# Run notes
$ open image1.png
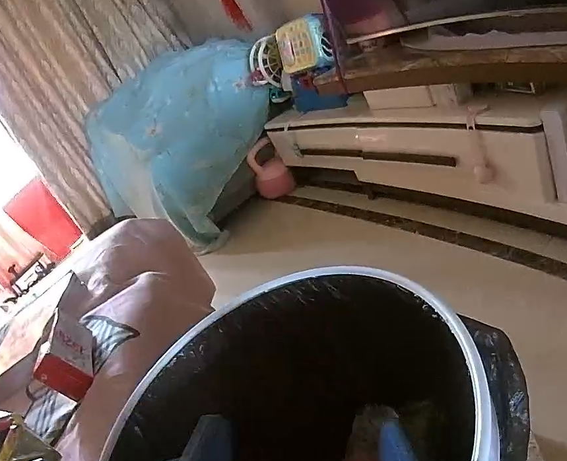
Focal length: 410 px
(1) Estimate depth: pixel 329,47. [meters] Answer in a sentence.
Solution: The depth is 1.30 metres.
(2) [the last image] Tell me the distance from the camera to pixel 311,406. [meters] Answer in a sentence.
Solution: I'd estimate 0.25 metres.
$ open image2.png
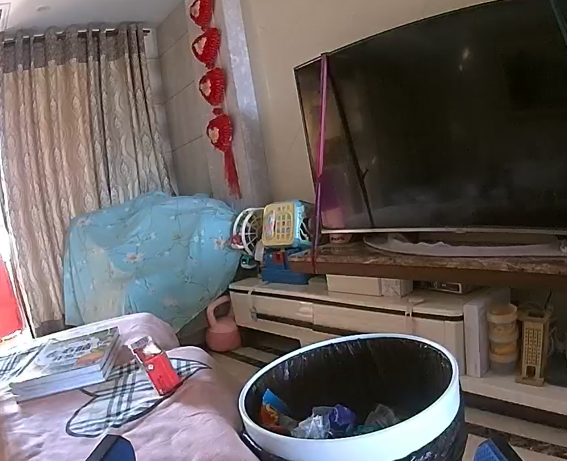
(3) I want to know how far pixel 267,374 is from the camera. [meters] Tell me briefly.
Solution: Maybe 0.40 metres.
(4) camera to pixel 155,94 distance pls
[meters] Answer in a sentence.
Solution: That's 2.70 metres.
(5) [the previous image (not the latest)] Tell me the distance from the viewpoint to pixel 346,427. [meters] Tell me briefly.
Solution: 0.25 metres or so.
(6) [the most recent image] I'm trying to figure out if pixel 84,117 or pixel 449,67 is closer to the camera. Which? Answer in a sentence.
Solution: The nearer one is pixel 449,67.
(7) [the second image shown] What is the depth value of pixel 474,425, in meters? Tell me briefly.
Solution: 0.94 metres, roughly.
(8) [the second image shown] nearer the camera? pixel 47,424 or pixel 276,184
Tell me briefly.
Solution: Closer: pixel 47,424
